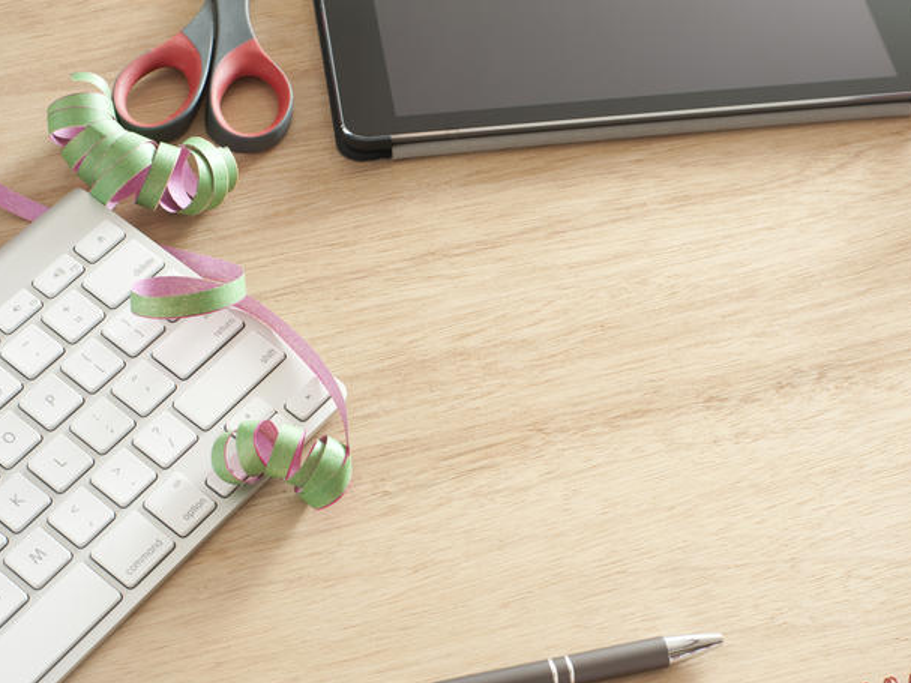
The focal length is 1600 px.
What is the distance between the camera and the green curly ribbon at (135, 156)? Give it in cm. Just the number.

56.3

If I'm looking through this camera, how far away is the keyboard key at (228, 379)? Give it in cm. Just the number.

54.7

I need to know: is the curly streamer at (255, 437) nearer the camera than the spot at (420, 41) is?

yep

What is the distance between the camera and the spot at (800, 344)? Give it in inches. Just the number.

23.3

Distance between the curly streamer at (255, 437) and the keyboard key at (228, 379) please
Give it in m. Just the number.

0.029

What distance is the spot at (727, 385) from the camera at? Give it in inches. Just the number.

22.8

